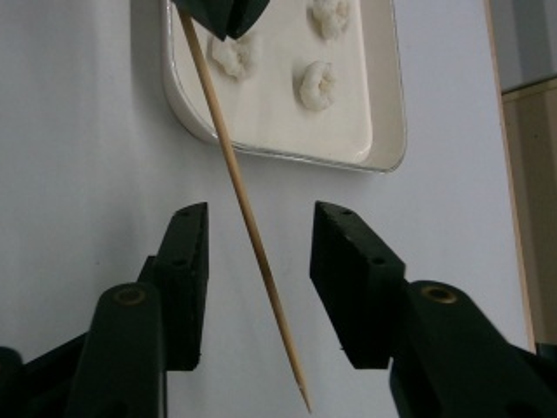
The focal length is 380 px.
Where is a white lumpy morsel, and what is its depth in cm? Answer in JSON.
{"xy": [317, 82], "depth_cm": 17.6}
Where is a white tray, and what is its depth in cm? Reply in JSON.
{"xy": [348, 136], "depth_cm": 20.5}
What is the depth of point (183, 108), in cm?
12.6
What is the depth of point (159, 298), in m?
0.065
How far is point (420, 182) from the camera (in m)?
0.254
